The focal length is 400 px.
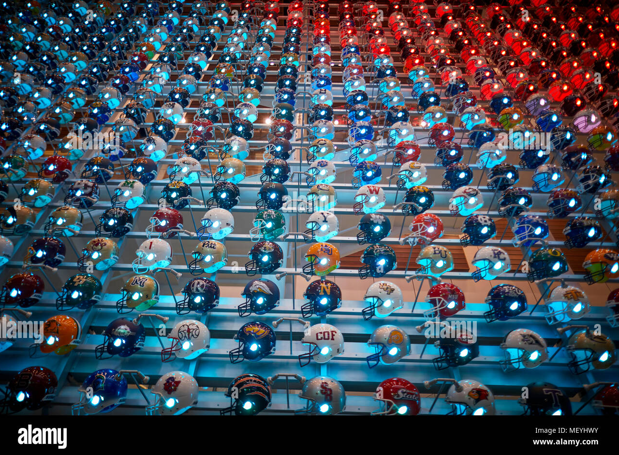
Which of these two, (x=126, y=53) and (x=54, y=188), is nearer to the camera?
(x=54, y=188)

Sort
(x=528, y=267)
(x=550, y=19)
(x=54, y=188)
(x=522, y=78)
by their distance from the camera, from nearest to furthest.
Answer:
(x=528, y=267)
(x=54, y=188)
(x=522, y=78)
(x=550, y=19)

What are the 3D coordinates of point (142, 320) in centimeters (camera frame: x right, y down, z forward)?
(-185, 104, 440)

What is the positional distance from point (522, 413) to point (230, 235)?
3.52 meters

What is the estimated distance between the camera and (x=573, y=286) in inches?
165

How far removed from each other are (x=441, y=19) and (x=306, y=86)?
355 cm

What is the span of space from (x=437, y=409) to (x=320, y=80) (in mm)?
5052

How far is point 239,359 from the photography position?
4018 millimetres

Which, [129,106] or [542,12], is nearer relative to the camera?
[129,106]

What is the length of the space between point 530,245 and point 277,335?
9.89 feet

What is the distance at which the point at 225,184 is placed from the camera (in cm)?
491

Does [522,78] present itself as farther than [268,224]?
Yes

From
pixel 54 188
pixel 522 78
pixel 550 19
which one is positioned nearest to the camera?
pixel 54 188

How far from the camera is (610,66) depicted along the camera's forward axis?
676 centimetres

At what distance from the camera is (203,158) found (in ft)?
19.0

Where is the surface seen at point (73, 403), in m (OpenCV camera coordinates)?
(-2.19, 1.62, 3.67)

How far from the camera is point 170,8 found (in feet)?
27.8

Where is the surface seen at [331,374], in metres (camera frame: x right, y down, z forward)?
(0.22, 1.45, 3.93)

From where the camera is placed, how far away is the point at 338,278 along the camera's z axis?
795 cm

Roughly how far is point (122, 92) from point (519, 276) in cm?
661

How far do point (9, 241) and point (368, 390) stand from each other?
4403 millimetres

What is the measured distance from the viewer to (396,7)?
28.0 ft

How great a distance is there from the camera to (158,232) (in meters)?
4.55
